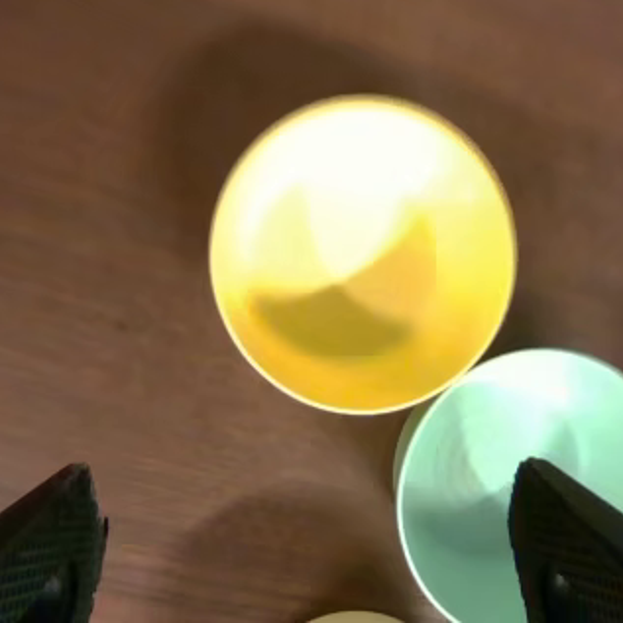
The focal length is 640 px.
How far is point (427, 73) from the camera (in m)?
0.307
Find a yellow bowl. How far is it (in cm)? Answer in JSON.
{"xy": [360, 232], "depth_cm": 29.6}
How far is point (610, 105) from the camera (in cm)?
32.0
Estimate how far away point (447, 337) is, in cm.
27.8
